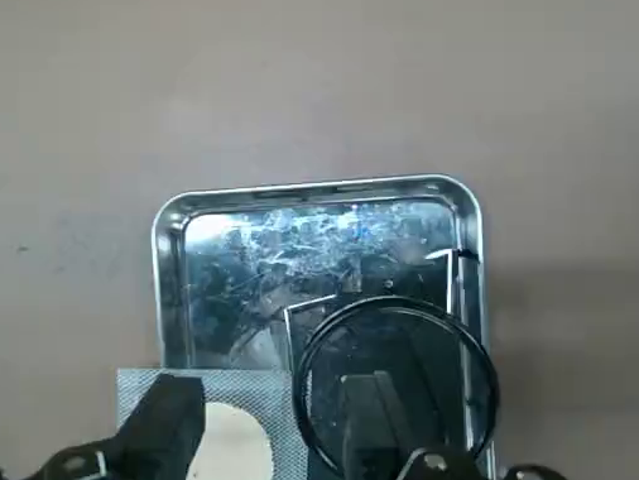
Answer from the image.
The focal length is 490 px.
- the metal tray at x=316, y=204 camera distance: 0.32 m
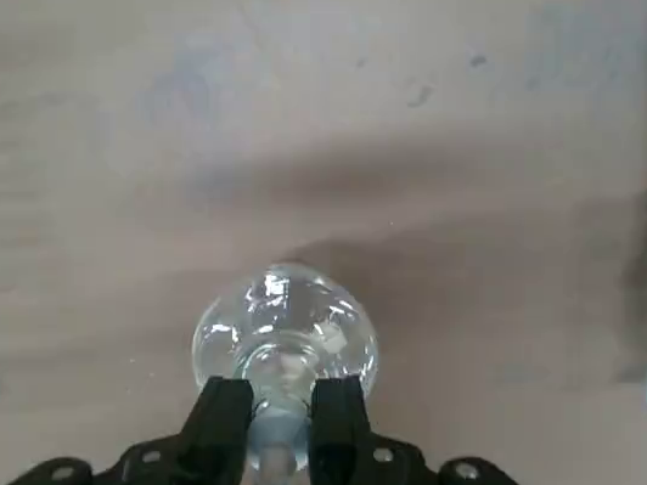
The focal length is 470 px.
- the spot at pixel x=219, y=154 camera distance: 0.26 m
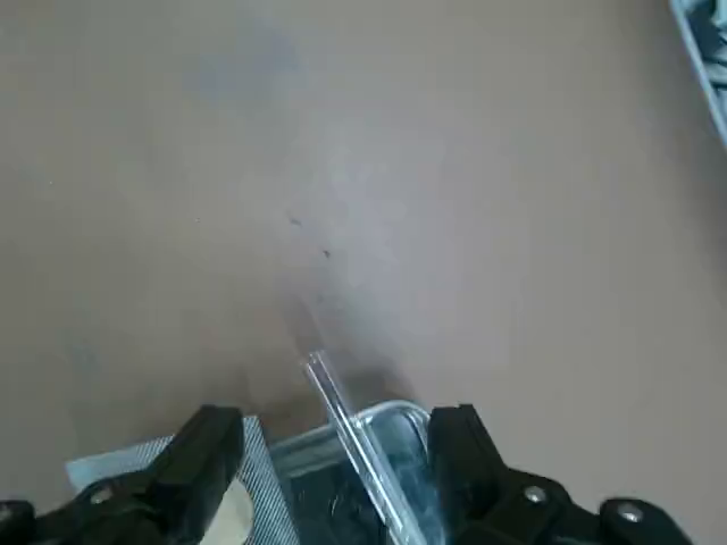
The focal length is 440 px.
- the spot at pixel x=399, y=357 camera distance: 0.32 m
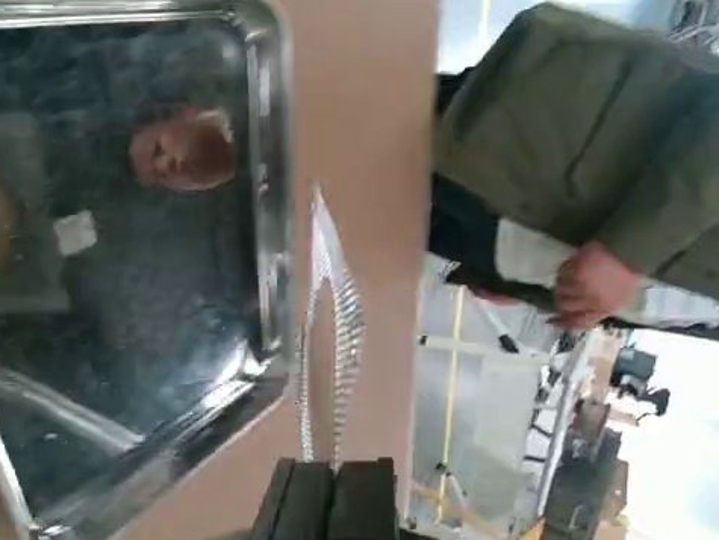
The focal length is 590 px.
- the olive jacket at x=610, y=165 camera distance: 0.65 m
